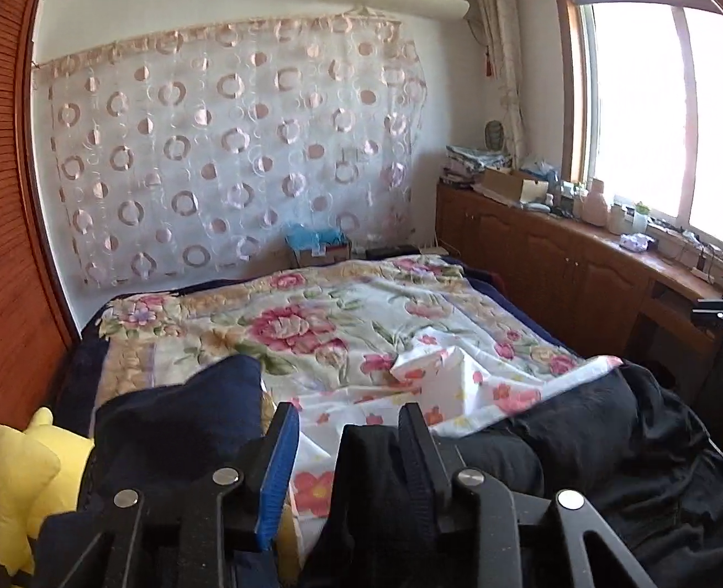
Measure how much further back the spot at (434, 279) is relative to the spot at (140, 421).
approximately 108 cm
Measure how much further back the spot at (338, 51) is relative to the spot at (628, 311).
approximately 50 cm
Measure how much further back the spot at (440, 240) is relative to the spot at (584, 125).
approximately 77 cm
